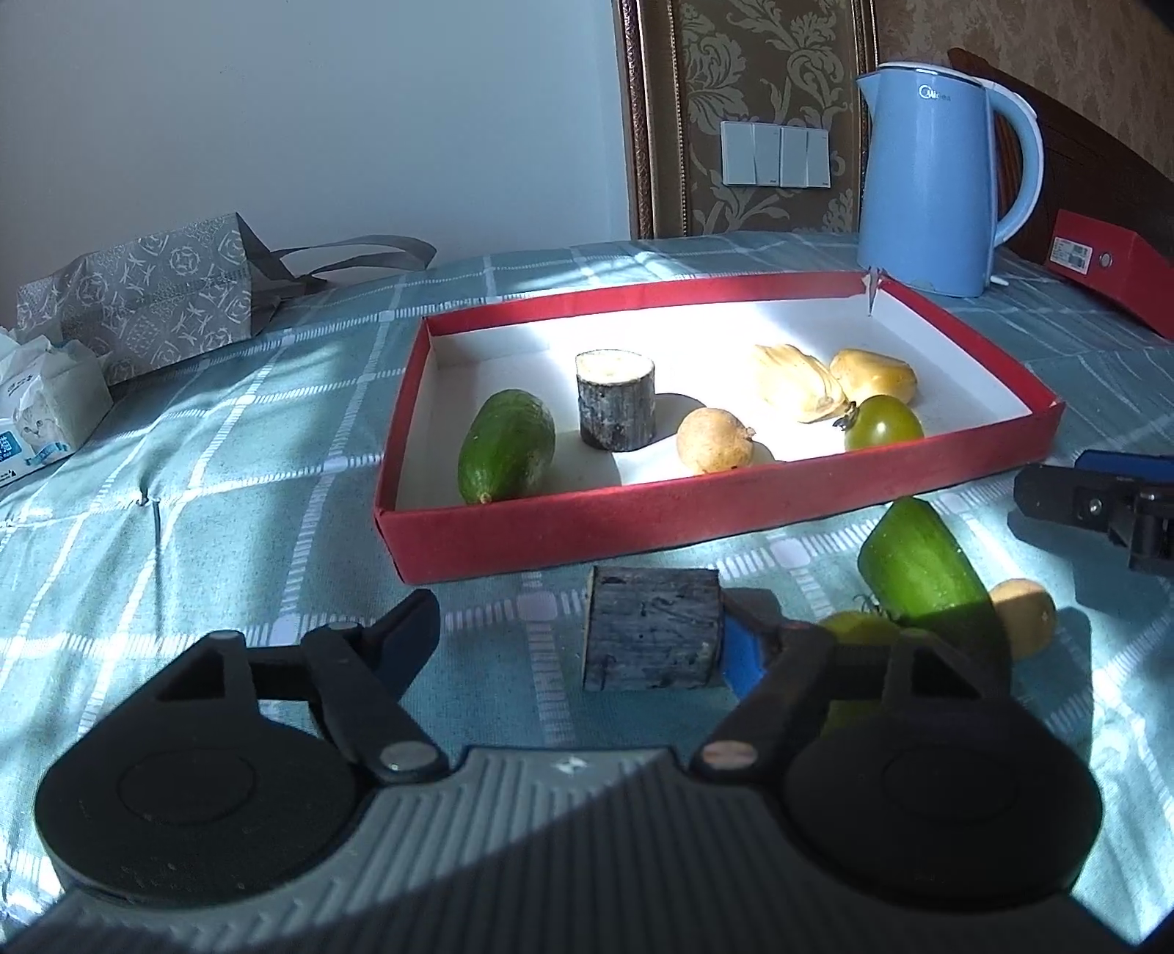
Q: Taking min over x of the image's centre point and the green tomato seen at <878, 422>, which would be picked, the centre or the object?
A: The centre.
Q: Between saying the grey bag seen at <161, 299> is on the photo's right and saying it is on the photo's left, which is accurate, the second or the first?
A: The second.
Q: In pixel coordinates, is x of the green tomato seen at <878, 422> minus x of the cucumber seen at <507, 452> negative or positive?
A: Positive.
